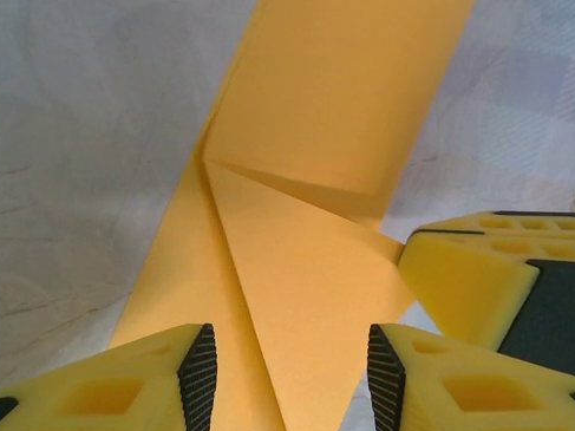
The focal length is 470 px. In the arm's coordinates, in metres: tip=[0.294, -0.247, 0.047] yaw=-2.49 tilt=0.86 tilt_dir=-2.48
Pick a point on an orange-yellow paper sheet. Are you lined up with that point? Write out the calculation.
Orange-yellow paper sheet: pixel (268, 252)
Spot straight below the gripper: (193, 283)
Gap right in the picture ≈ 0.024 m
Gap up in the picture ≈ -0.002 m
Picture right, in the arm's axes = (cos(yaw), sin(yaw)) = (cos(-2.49), sin(-2.49)) = (-0.795, -0.606)
Picture up, in the arm's axes = (-sin(yaw), cos(yaw)) = (0.606, -0.795)
Move = gap right · picture right + gap up · picture up = 0.024 · (-0.795, -0.606) + (-0.002) · (0.606, -0.795) = (-0.020, -0.013) m
New position = tip + move = (0.294, -0.247) + (-0.020, -0.013) = (0.274, -0.260) m
Distance to move = √((-0.020)² + (-0.013)²) = 0.024 m
Lined up (within 0.02 m)? 0.024 ≥ 0.02, so no
